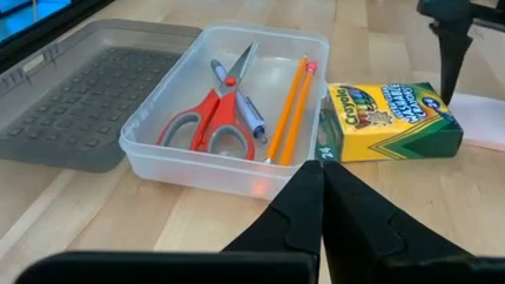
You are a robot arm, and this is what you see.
Carrying the scissors at x=214, y=114 to the pencil at x=291, y=135 means a horizontal move to the right in the frame.
To place the pencil at x=291, y=135 at the crayon box at x=385, y=122, the robot would have to move it horizontally to the right in the image.
In the photo, the crayon box at x=385, y=122 appears, relative to the blue pen at x=253, y=117, more to the right.
